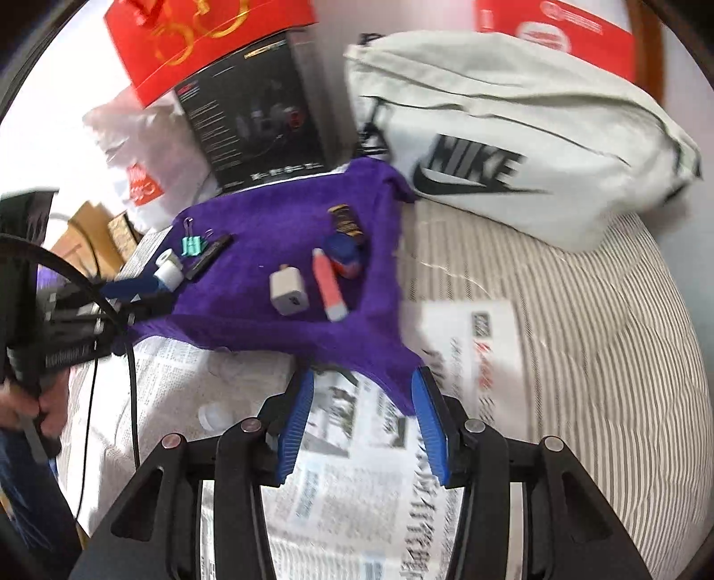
At what distance from the camera does the spot at pixel [547, 275] appear?
a) 8 inches
b) 5 inches
c) 13 inches
d) 3 inches

a)

Taking 20 inches as the threshold, is the spot at pixel [452, 249] beyond it from the camera?
a) No
b) Yes

a)

Tell me the distance from the viewpoint to the spot at pixel [330, 379].
a) 4 inches
b) 8 inches
c) 2 inches

b)

Determine whether the spot at pixel [474, 347] is positioned farther from the camera than the spot at pixel [291, 243].
a) No
b) Yes

a)

